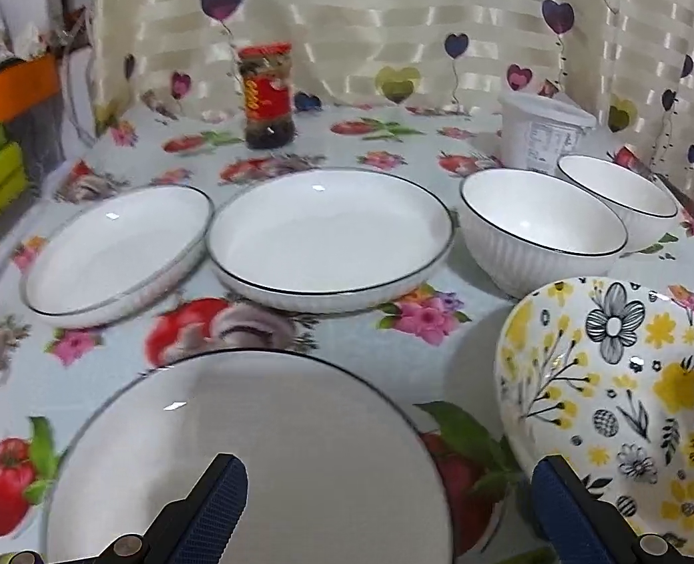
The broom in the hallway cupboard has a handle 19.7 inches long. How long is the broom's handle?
The broom's handle is 19.7 inches long.

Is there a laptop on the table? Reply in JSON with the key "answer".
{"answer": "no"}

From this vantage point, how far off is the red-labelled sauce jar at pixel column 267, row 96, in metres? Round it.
The distance from the camera to the red-labelled sauce jar at pixel column 267, row 96 is 0.45 m.

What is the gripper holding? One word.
Nothing

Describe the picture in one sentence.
Empty white dishes with dark rims, a floral-patterned dish, a red-labelled jar and a white tub sit on a table with a floral and vegetable print cloth, with gripper fingers in the foreground.

